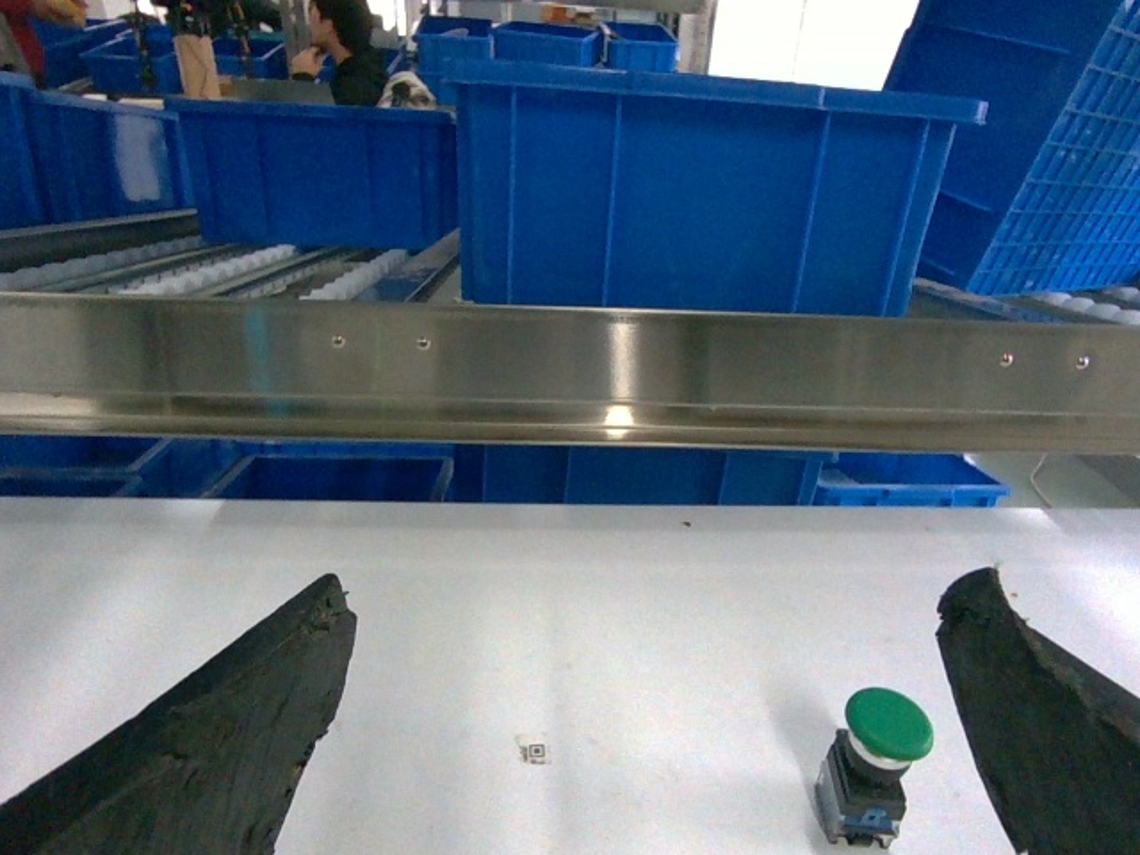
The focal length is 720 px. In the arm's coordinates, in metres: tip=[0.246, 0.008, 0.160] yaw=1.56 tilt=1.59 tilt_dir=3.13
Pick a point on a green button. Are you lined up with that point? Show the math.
Green button: pixel (877, 757)
Going straight down, the gripper lands: below the picture
Offset right in the picture ≈ 0.127 m
Offset up in the picture ≈ 0.130 m
Picture right, in the arm's axes = (cos(yaw), sin(yaw)) = (cos(1.56), sin(1.56)) = (0.011, 1.000)
Picture up, in the arm's axes = (-sin(yaw), cos(yaw)) = (-1.000, 0.011)
Move = offset right * picture right + offset up * picture up = 0.127 * (0.011, 1.000) + 0.130 * (-1.000, 0.011) = (-0.129, 0.128) m
Goal = tip + move = (0.246, 0.008) + (-0.129, 0.128) = (0.117, 0.136) m
Length of the move = sqrt((-0.129)^2 + 0.128^2) = 0.182 m
Lined up (within 0.02 m)? 0.182 >= 0.02, so no
